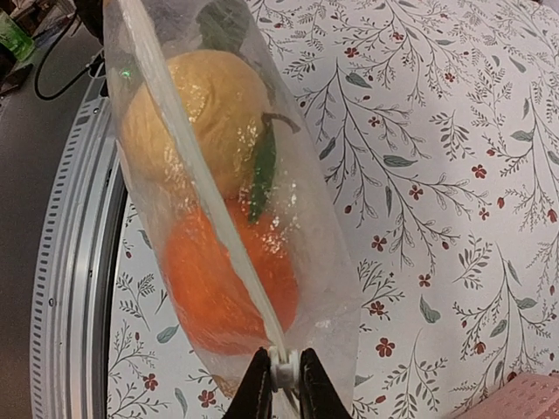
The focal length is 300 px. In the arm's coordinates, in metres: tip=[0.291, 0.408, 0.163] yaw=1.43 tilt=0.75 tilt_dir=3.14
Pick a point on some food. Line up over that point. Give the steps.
Food: pixel (220, 319)
Going straight down, the gripper lands at: (284, 359)
Error right in the image ≈ -0.030 m
Error up in the image ≈ 0.013 m
Image right, in the arm's axes = (cos(yaw), sin(yaw)) = (cos(1.43), sin(1.43)) = (0.140, 0.990)
Image up, in the arm's axes = (-sin(yaw), cos(yaw)) = (-0.990, 0.140)
Move = error right × image right + error up × image up = -0.030 × (0.140, 0.990) + 0.013 × (-0.990, 0.140) = (-0.017, -0.028) m
New position = tip + move = (0.291, 0.408) + (-0.017, -0.028) = (0.274, 0.380) m
Length of the move = √((-0.017)² + (-0.028)²) = 0.033 m
Lined up before the move (within 0.02 m)? 0.033 ≥ 0.02, so no
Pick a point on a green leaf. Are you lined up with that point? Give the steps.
Green leaf: pixel (431, 314)
Going straight down, the gripper lands at: (284, 359)
Error right in the image ≈ 0.111 m
Error up in the image ≈ -0.002 m
Image right, in the arm's axes = (cos(yaw), sin(yaw)) = (cos(1.43), sin(1.43)) = (0.140, 0.990)
Image up, in the arm's axes = (-sin(yaw), cos(yaw)) = (-0.990, 0.140)
Move = error right × image right + error up × image up = 0.111 × (0.140, 0.990) + (-0.002) × (-0.990, 0.140) = (0.018, 0.110) m
New position = tip + move = (0.291, 0.408) + (0.018, 0.110) = (0.309, 0.518) m
Length of the move = √(0.018² + 0.110²) = 0.111 m
Lined up (within 0.02 m)? 0.111 ≥ 0.02, so no
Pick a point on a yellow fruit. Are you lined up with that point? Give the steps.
Yellow fruit: pixel (222, 92)
Going straight down, the gripper lands at: (284, 359)
Error right in the image ≈ -0.024 m
Error up in the image ≈ 0.108 m
Image right, in the arm's axes = (cos(yaw), sin(yaw)) = (cos(1.43), sin(1.43)) = (0.140, 0.990)
Image up, in the arm's axes = (-sin(yaw), cos(yaw)) = (-0.990, 0.140)
Move = error right × image right + error up × image up = -0.024 × (0.140, 0.990) + 0.108 × (-0.990, 0.140) = (-0.110, -0.009) m
New position = tip + move = (0.291, 0.408) + (-0.110, -0.009) = (0.181, 0.399) m
Length of the move = √((-0.110)² + (-0.009)²) = 0.110 m
Lined up (within 0.02 m)? 0.110 ≥ 0.02, so no
